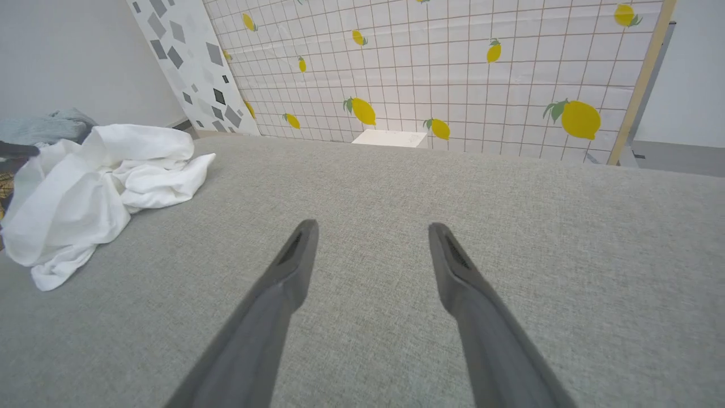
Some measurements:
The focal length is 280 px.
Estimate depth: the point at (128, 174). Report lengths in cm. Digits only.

30.1

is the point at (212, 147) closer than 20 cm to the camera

no

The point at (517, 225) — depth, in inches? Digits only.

7.7

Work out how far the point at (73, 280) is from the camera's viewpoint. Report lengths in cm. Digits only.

24.2

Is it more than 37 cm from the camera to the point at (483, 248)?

no

